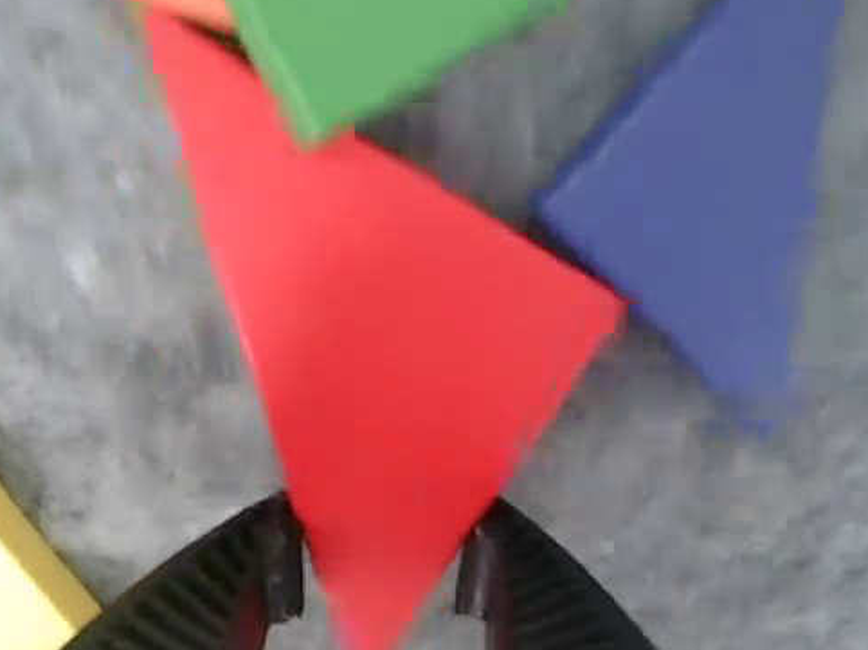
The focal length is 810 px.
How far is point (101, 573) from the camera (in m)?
0.132
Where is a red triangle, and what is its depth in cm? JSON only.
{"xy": [416, 341], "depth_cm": 10.8}
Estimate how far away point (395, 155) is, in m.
0.108
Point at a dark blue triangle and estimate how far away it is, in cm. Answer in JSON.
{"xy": [685, 200], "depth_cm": 10.4}
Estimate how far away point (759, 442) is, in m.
0.125
